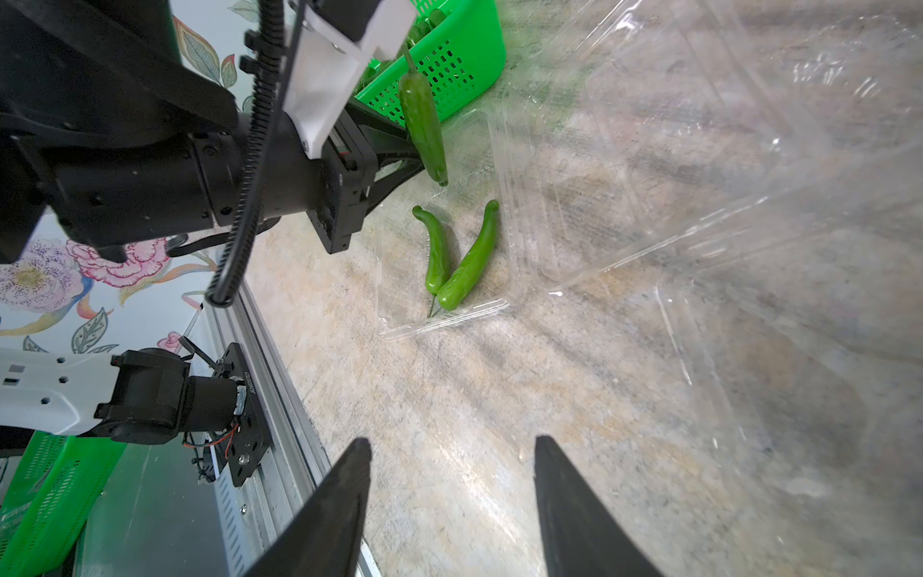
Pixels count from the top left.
Q1. As seen by the hand camera, should the hand move up or down to line up on the green basket at (459, 55)?
A1. up

Q2. Shift the hand to face the container at (456, 203): how much over and up or down? (Unit: mm) A rough figure will do. Count right and up as positive.
A2. [4, 2]

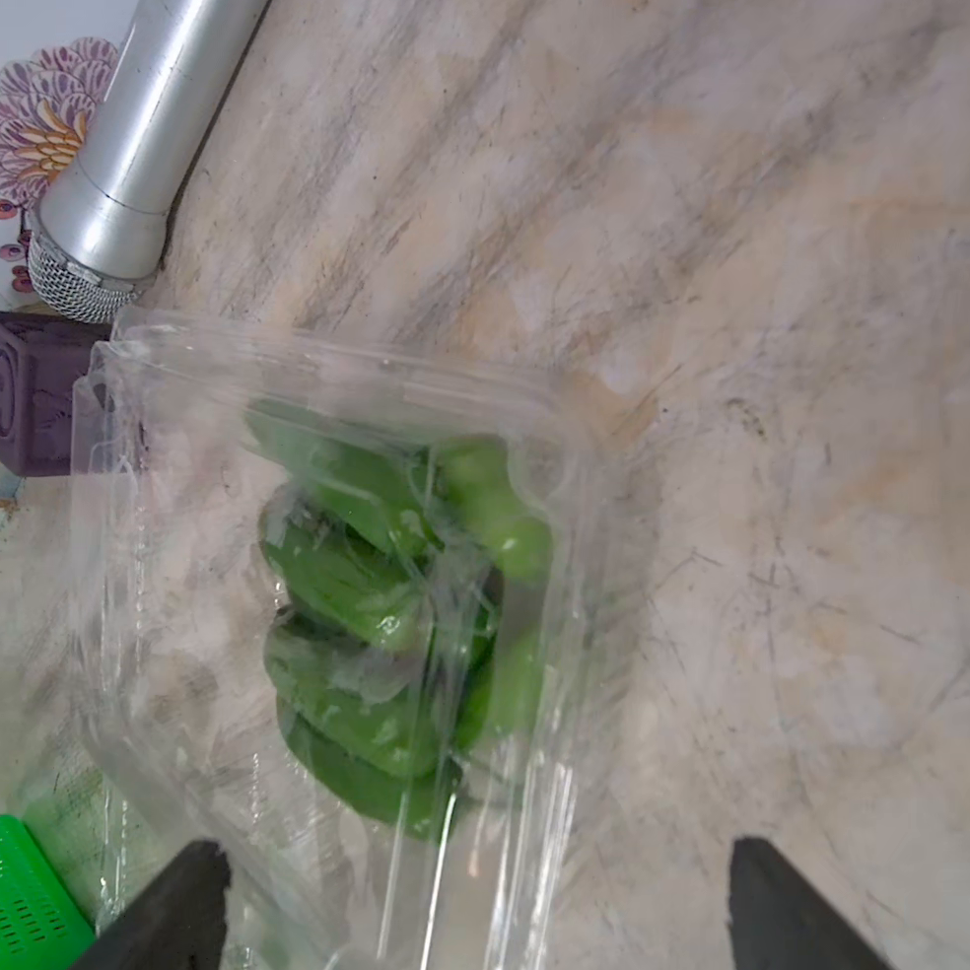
Q3. As seen by the hand camera, should the hand move up or down to line up on the purple cube at (34, 350)?
A3. up

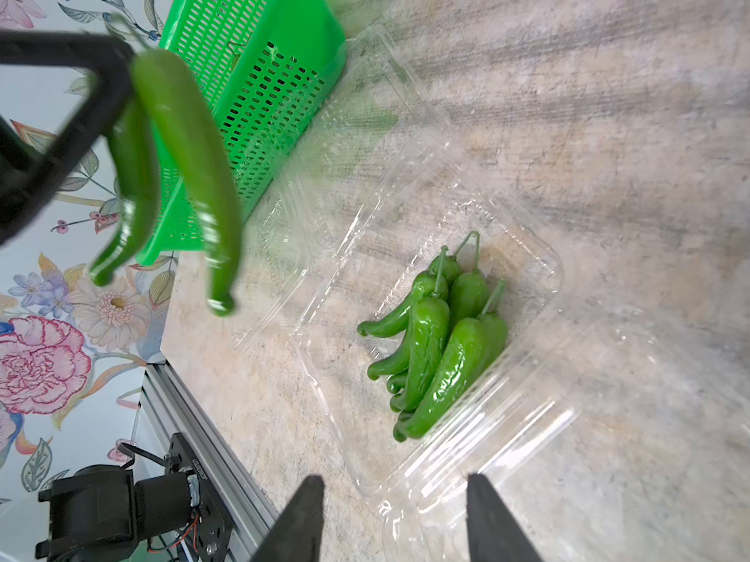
Q4. As seen by the hand camera, should the hand move up or down to line up on the green basket at (263, 50)?
A4. up

